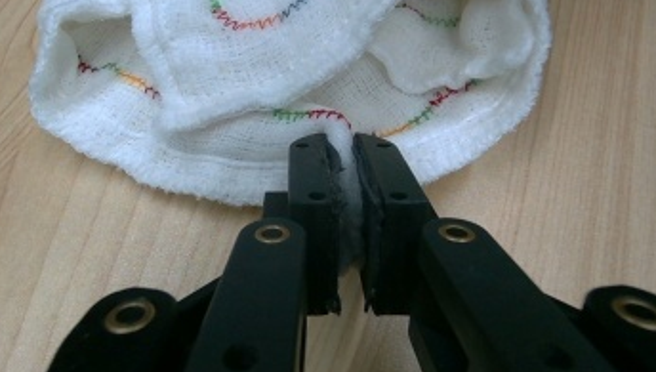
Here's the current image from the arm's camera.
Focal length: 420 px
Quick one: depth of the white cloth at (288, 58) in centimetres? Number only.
10.4
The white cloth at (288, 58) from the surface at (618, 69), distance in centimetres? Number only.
11.1
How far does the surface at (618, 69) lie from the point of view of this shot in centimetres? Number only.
13.8
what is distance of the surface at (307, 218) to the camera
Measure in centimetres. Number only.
7.3
